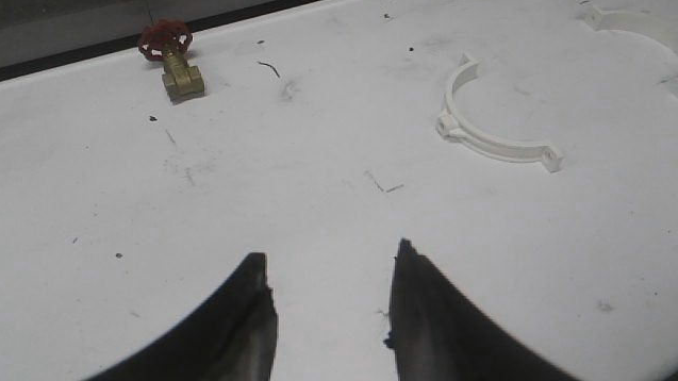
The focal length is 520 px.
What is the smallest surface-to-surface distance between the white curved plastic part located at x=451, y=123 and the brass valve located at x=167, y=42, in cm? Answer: 21.7 cm.
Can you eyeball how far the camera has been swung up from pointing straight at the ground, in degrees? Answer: 38 degrees.
